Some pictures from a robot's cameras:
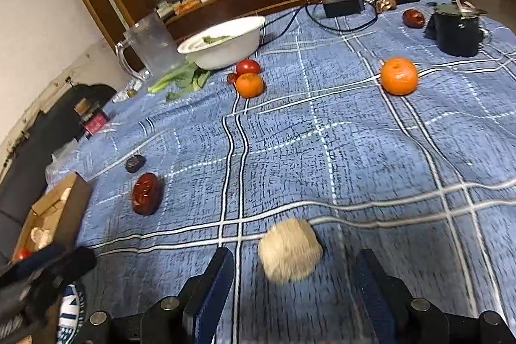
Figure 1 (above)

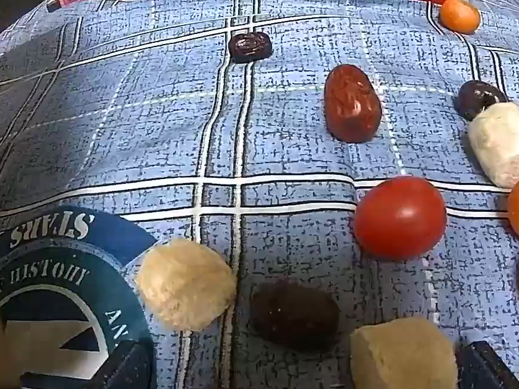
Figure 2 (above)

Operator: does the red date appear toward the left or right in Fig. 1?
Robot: right
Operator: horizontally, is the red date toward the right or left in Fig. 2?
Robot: right
